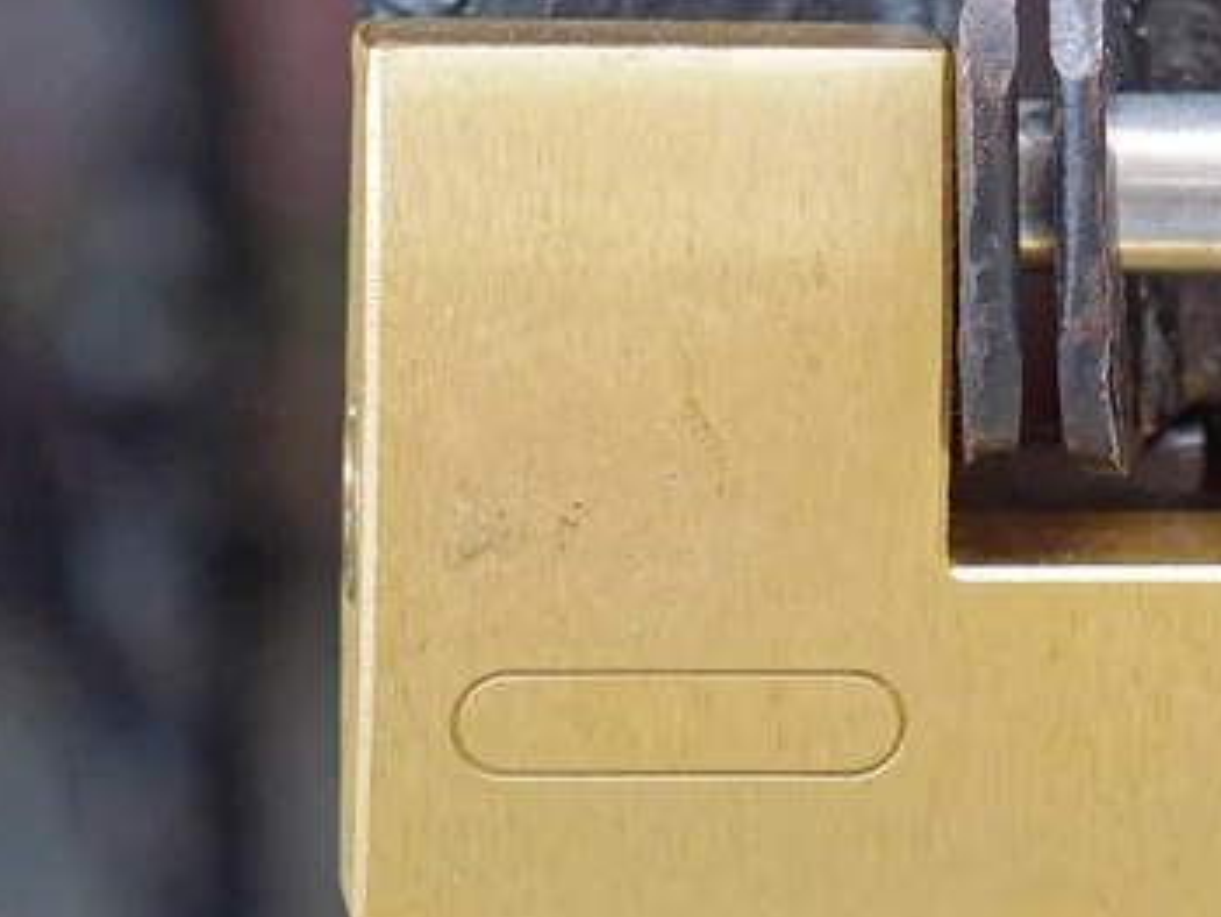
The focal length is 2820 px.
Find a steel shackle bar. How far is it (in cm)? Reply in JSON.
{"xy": [1184, 176], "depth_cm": 16.3}
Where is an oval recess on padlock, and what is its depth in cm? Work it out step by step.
Pixel: (682, 723)
Edge pixels: (451, 726), (908, 720)
Size in pixels = sqrt((908 - 451)^2 + (726 - 720)^2) = 457 px
Real size ≈ 2.7 cm
Distance from the camera = focal length * real size / size in pixels = 2820 * 2.7 / 457 = 16.7 cm
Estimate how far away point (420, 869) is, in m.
0.17
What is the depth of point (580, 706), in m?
0.17
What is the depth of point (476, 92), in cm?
16.5
